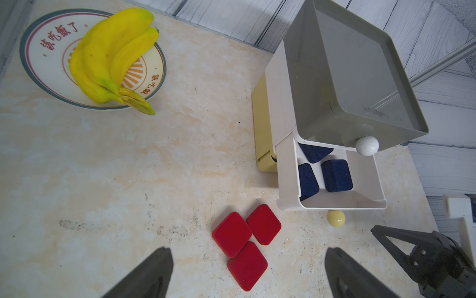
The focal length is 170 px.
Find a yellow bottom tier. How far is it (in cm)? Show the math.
Pixel: (261, 124)
Edges: (256, 85), (268, 172)
Apparent size = √((268 - 256)² + (172 - 85)²) = 88 px
Physical size ≈ 19.9 cm
Distance from the camera = focal length · physical size / apparent size = 170 · 19.9 / 88 = 38.4 cm
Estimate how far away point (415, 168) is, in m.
0.63
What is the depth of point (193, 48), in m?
0.40
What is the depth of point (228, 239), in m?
0.28
